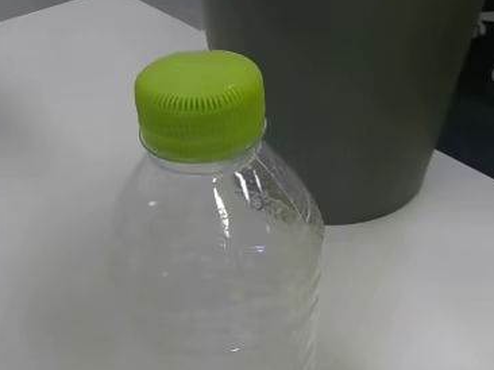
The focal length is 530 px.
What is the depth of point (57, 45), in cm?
68.9
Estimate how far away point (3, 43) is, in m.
0.71
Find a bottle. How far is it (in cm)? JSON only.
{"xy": [219, 263], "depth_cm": 13.5}
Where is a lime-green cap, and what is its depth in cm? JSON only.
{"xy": [215, 104], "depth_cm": 11.7}
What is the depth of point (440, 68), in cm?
31.1
